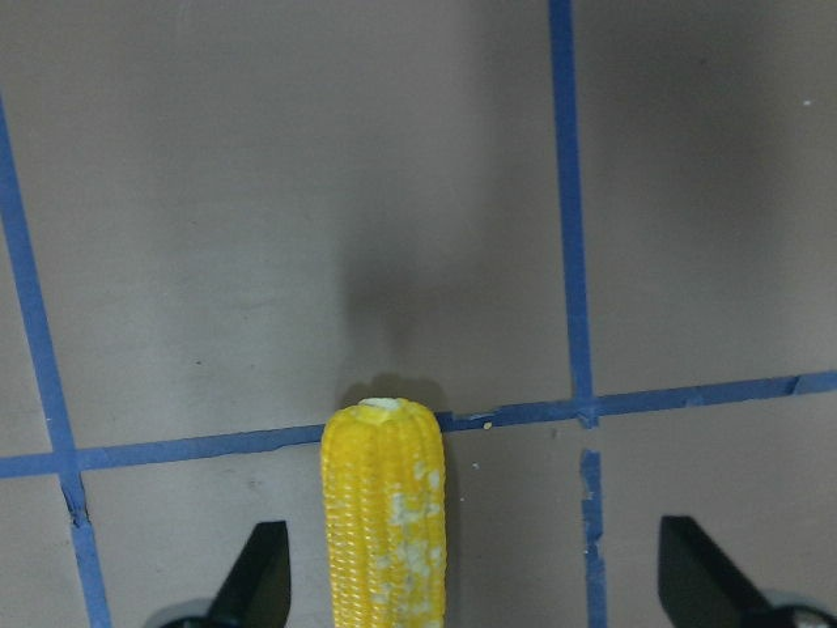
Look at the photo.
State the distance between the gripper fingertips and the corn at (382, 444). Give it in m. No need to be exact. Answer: It measures 0.08 meters.
